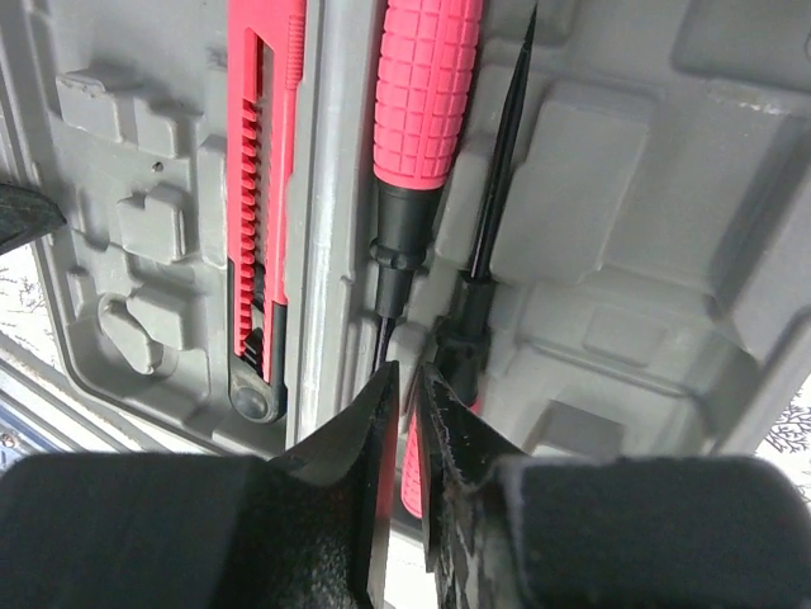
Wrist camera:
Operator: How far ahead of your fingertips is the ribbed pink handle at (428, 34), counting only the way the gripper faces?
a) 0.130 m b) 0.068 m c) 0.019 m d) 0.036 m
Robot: d)
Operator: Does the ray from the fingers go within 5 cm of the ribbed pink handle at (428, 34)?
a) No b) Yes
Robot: a)
